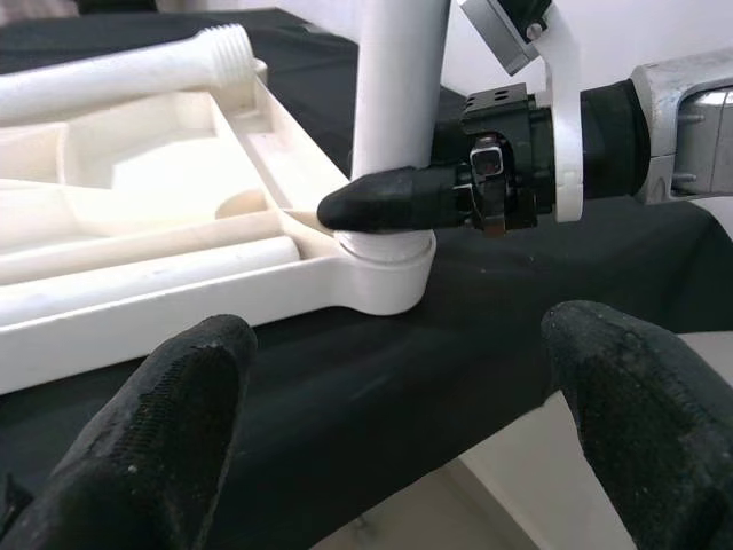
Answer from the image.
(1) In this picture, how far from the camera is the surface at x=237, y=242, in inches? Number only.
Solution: 10
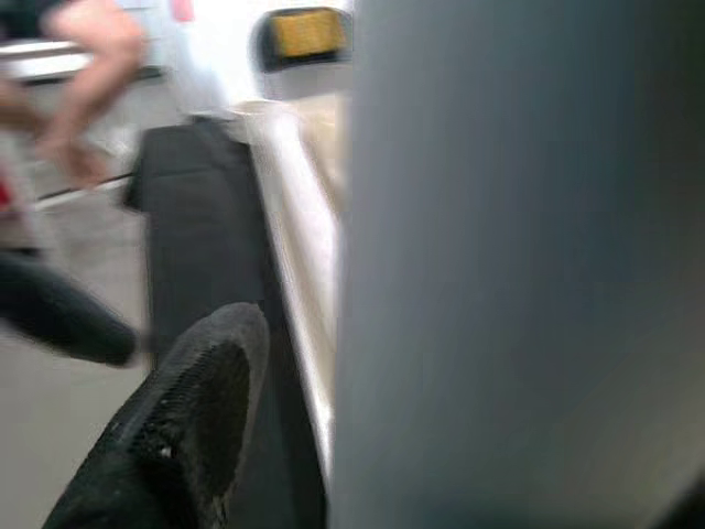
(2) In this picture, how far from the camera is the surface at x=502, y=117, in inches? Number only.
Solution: 3
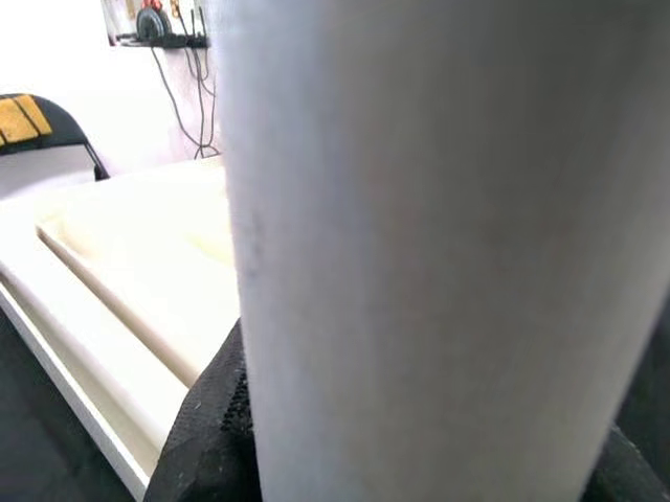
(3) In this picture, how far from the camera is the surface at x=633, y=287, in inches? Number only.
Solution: 2
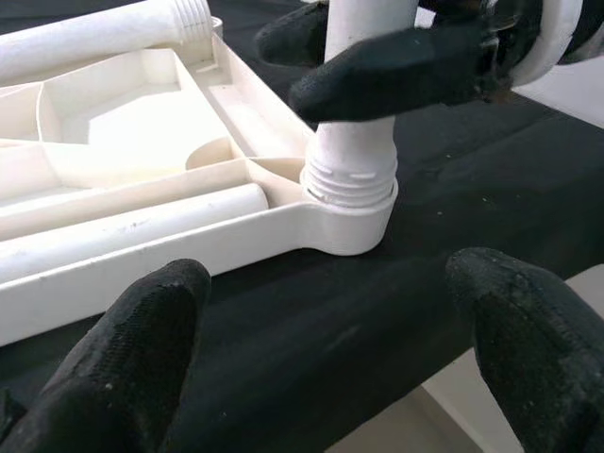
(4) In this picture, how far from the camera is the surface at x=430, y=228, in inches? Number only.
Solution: 10
